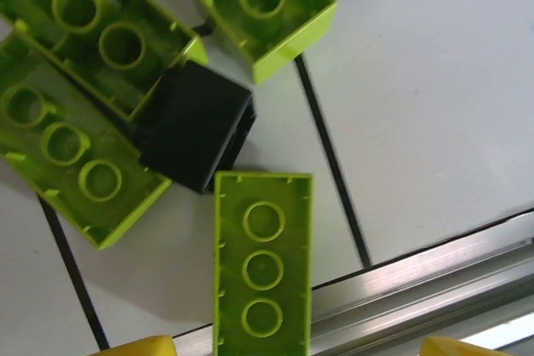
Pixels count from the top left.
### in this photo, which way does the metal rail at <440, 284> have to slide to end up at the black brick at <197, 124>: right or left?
left

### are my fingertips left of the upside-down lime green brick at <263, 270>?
no

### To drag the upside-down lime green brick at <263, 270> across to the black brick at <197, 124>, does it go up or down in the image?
up

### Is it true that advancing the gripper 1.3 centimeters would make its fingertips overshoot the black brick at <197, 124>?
no

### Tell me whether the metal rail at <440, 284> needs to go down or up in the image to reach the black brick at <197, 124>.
up

